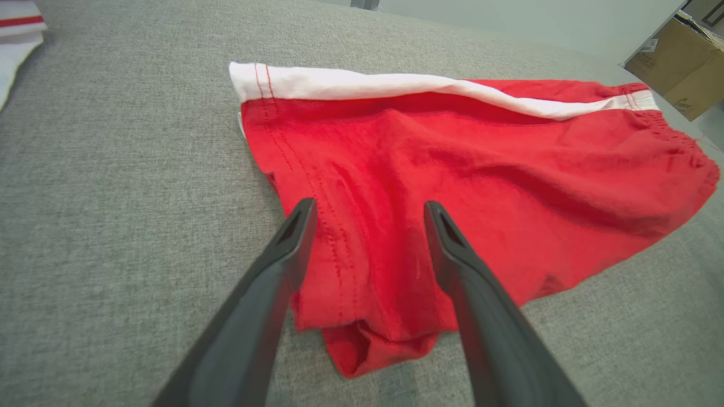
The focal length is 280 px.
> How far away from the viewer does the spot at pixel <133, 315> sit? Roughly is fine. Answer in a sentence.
It's roughly 93 millimetres from the lens.
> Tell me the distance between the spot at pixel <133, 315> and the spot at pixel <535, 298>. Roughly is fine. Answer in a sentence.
It comes to 176 millimetres.
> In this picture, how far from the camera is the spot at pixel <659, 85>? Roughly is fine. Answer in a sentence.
It's roughly 831 millimetres from the lens.
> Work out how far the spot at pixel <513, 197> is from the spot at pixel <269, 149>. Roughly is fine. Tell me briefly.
144 millimetres or so.
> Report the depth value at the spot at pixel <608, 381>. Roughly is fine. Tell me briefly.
Estimated at 130 millimetres.
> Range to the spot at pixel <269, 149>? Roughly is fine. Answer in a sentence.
The spot at pixel <269, 149> sits about 139 millimetres away.
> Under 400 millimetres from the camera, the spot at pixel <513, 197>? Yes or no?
yes
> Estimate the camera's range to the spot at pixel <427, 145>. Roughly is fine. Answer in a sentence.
It's roughly 160 millimetres from the lens.
